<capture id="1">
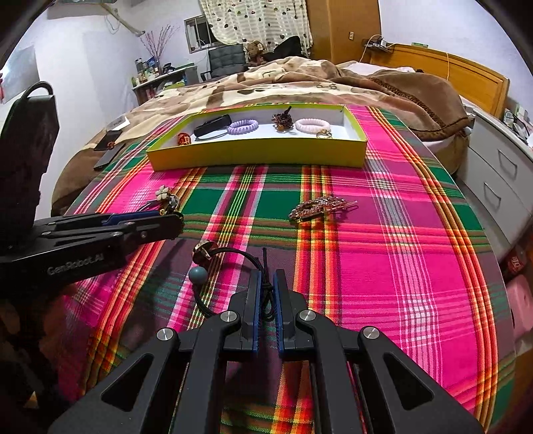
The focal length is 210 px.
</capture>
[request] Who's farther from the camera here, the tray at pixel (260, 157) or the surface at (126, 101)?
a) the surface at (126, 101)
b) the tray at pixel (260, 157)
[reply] a
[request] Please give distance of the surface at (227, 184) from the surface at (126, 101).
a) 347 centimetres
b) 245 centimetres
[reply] b
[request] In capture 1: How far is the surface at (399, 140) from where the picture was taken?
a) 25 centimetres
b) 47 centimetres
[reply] a
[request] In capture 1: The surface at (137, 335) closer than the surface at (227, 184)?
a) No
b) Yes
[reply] b
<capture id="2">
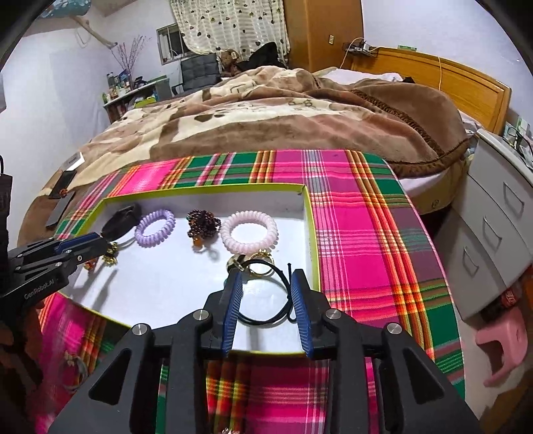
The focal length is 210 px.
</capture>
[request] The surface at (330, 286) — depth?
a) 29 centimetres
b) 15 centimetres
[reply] b
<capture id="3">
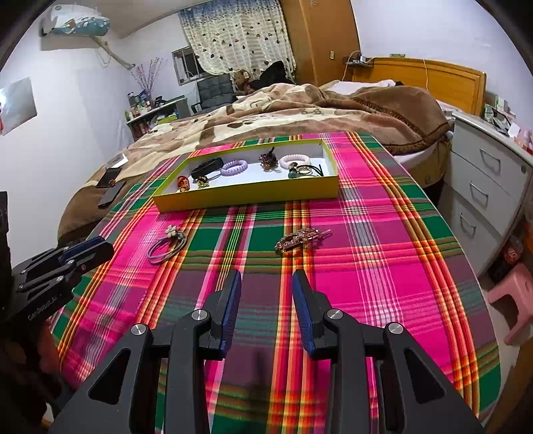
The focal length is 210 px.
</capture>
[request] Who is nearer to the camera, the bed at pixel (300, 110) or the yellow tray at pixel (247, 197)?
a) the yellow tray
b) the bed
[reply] a
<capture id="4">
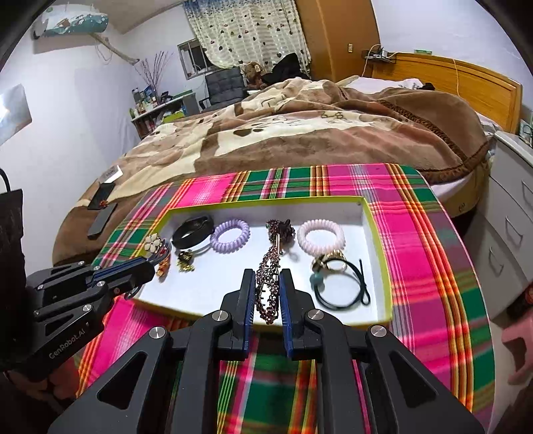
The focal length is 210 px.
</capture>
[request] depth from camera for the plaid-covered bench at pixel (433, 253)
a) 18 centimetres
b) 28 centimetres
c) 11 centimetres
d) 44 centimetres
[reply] a
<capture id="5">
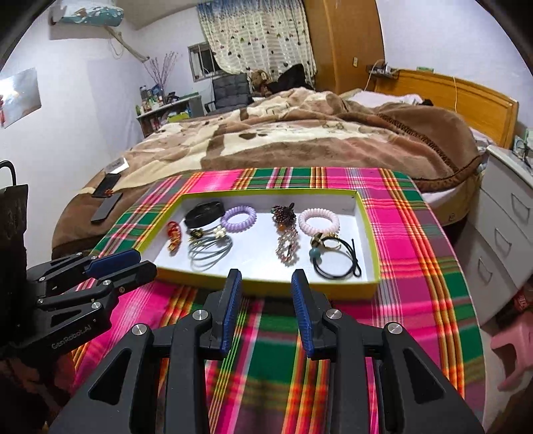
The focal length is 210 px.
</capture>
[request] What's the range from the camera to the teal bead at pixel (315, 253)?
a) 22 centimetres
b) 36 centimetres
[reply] a
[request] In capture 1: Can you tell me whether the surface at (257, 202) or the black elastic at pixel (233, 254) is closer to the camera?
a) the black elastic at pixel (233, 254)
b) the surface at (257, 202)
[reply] a
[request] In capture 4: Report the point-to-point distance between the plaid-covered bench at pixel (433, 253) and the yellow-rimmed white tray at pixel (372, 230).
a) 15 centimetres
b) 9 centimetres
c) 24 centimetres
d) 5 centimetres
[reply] b
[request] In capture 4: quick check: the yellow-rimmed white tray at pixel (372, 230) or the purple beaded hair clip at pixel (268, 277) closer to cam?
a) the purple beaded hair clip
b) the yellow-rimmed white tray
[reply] a
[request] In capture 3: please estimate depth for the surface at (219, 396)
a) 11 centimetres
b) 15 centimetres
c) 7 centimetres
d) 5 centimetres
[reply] a
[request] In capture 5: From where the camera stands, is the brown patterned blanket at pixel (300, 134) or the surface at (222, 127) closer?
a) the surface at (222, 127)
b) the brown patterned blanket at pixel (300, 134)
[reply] b
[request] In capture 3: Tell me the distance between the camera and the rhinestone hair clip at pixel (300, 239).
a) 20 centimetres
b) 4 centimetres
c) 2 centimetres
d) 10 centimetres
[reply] a
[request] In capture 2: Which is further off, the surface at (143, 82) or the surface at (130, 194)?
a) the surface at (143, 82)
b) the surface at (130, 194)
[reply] a
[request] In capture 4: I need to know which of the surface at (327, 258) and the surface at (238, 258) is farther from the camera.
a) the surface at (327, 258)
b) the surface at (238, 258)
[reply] b
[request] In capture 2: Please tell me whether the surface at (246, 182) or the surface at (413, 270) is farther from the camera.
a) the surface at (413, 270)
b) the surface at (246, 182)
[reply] b
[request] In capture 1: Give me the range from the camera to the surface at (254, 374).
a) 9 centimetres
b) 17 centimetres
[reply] a
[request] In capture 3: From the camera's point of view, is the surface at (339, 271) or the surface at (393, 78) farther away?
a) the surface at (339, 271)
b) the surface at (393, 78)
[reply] b
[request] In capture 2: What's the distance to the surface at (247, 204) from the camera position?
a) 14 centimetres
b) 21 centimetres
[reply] b
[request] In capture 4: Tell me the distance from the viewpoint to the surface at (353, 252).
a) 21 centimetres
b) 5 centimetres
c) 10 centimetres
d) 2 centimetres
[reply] a
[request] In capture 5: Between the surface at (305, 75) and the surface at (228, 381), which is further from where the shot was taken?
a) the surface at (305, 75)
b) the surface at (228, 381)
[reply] a
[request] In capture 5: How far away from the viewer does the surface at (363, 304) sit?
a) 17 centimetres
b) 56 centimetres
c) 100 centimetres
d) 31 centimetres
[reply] a
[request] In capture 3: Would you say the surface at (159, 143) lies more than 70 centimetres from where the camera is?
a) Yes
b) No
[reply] a
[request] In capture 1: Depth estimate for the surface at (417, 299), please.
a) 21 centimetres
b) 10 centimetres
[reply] b
